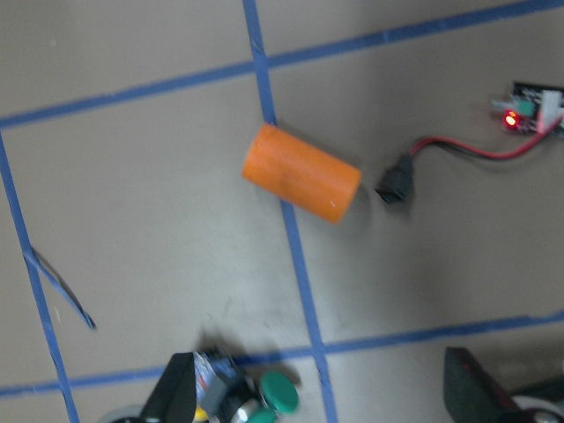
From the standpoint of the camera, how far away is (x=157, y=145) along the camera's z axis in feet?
1.097

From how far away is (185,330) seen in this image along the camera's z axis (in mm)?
350

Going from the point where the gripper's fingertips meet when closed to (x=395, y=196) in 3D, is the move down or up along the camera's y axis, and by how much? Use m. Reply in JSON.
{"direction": "up", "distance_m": 0.069}

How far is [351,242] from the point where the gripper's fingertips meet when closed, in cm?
17.1

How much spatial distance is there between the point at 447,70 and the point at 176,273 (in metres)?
0.267

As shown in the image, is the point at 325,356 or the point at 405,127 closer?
the point at 405,127

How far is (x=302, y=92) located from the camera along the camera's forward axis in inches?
12.45

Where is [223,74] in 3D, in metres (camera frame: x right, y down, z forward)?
(-0.049, -0.107, 0.321)

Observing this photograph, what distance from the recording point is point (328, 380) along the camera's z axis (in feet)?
1.123

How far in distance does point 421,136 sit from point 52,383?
39.1 cm

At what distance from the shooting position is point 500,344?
323mm

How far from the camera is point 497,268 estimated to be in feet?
1.033

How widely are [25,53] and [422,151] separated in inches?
13.09

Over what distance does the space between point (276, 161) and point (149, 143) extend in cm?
11.3

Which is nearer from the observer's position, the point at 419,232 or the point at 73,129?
the point at 419,232

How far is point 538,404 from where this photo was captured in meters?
0.314

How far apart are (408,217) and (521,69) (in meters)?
0.135

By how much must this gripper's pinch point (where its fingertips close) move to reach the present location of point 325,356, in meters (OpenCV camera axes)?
(0.021, 0.063, 0.179)

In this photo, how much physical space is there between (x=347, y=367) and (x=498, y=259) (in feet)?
0.484

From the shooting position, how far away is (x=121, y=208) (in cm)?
34.4

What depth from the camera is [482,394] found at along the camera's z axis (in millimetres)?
118

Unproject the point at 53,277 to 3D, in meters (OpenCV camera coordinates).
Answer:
(-0.206, 0.059, 0.361)

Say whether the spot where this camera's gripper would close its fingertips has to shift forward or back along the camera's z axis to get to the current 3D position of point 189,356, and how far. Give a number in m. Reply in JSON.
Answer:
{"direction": "back", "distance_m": 0.022}

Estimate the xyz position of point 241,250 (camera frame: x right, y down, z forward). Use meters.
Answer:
(-0.036, 0.033, 0.334)

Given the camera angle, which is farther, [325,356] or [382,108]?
[325,356]
